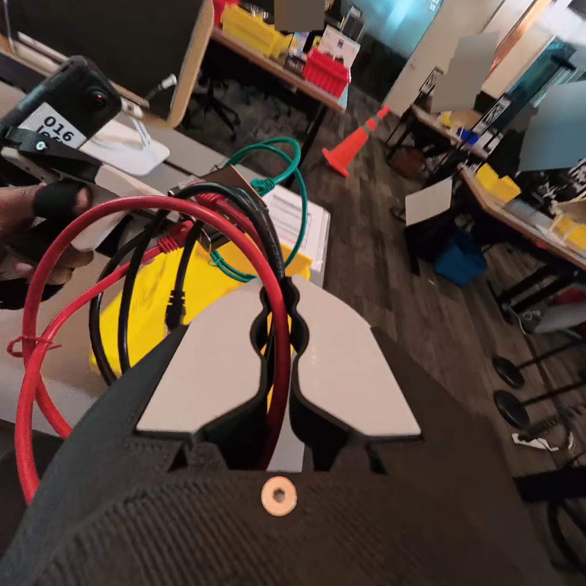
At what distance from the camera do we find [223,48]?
1.615 metres

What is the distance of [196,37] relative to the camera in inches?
18.87

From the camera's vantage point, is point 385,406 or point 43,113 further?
point 43,113

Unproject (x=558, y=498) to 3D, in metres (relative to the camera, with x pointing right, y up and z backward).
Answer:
(0.963, -0.747, -1.096)

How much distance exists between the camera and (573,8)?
16.674 feet

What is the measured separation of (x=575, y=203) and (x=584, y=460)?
1623 mm

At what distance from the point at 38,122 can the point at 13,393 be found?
27.5cm

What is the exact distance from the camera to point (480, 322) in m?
2.446

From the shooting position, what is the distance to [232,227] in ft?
0.396

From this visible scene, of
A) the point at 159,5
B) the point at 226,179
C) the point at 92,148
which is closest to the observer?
the point at 226,179

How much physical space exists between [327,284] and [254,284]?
1758 millimetres

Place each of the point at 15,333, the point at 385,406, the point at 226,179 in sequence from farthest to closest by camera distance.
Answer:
the point at 15,333
the point at 226,179
the point at 385,406

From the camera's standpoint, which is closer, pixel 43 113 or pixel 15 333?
pixel 43 113

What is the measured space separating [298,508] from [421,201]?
292.9 cm

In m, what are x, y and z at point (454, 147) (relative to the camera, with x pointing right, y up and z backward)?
(2.160, 1.955, -4.013)

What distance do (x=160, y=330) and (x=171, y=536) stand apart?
0.413m

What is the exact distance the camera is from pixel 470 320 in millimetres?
2411

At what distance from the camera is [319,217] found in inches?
33.15

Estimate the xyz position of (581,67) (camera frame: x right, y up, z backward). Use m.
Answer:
(4.882, 3.829, -5.175)

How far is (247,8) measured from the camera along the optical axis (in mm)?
1659

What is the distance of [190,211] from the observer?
12.6cm

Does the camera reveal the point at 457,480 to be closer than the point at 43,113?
Yes

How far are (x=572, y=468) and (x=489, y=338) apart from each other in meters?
1.418
